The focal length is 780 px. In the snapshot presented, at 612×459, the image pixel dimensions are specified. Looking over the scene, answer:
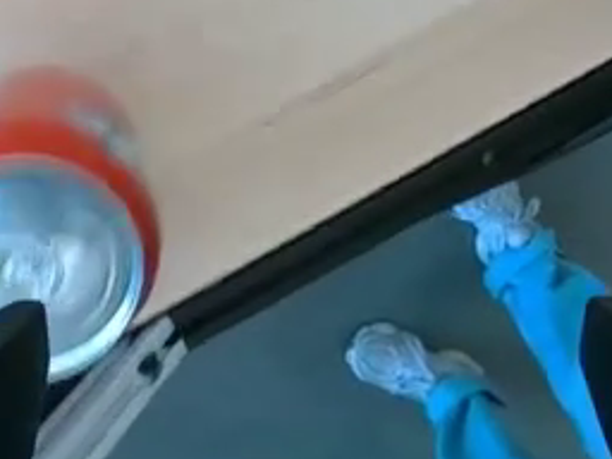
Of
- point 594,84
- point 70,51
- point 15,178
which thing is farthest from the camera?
point 594,84

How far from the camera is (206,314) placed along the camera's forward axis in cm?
32.7

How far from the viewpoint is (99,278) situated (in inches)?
7.16

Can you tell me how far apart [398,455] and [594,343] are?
1.27 m

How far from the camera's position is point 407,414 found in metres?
1.29

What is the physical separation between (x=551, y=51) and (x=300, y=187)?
0.390 feet

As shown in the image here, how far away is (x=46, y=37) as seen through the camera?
0.27 meters

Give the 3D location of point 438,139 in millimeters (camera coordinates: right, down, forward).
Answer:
(55, -38, 327)

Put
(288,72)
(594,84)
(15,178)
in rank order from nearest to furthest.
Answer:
(15,178), (288,72), (594,84)

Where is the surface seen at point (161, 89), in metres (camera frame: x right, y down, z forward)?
(-0.055, -0.053, 0.290)

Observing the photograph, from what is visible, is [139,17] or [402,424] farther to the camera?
[402,424]

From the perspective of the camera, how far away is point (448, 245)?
1.21 meters

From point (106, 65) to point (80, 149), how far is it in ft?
0.37

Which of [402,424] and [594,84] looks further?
[402,424]

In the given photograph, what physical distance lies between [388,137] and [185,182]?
85 millimetres

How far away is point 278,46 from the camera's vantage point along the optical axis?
0.973 ft

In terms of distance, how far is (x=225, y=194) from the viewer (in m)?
0.31

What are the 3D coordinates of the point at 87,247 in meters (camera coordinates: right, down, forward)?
(-0.052, 0.004, 0.179)

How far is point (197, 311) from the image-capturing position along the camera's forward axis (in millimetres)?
326

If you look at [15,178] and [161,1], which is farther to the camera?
[161,1]

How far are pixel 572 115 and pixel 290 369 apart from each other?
918 mm

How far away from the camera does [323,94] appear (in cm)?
30.8

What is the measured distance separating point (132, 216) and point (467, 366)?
1162 mm
